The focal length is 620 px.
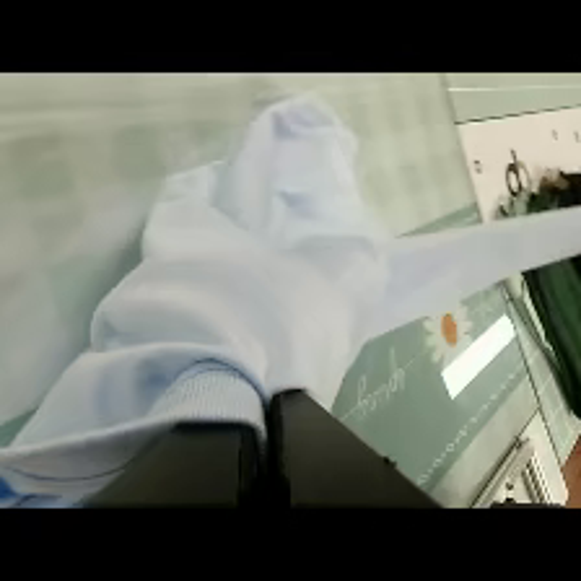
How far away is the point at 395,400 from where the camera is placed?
63.2 cm

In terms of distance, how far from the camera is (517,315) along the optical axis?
2.920 feet

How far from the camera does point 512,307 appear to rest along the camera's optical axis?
88.3 centimetres

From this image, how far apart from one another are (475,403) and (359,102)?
381 millimetres

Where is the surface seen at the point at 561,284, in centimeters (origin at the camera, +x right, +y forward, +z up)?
(44.5, 95.1, 2.5)

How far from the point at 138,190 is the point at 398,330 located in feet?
1.093

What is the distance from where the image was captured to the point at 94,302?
40.1cm

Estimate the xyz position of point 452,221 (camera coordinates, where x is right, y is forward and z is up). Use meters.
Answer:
(0.233, 0.799, 0.101)

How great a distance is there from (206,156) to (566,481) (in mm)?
747

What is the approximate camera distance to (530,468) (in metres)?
0.807

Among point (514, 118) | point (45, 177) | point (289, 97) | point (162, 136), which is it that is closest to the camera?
point (45, 177)

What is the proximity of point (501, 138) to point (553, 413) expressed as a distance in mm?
429

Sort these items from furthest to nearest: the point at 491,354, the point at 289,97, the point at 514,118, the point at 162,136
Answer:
the point at 514,118, the point at 491,354, the point at 289,97, the point at 162,136

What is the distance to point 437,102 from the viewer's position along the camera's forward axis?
82.9 cm

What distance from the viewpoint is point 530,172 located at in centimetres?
104.5

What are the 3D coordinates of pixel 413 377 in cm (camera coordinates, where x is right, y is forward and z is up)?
(15.3, 66.4, -8.2)

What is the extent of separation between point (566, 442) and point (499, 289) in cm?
27.1

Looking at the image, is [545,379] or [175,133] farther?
[545,379]

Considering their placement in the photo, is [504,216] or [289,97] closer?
[289,97]

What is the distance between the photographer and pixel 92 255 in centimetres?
40.5

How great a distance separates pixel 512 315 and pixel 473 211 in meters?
0.159

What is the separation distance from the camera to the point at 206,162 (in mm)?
493

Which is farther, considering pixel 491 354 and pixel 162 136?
pixel 491 354
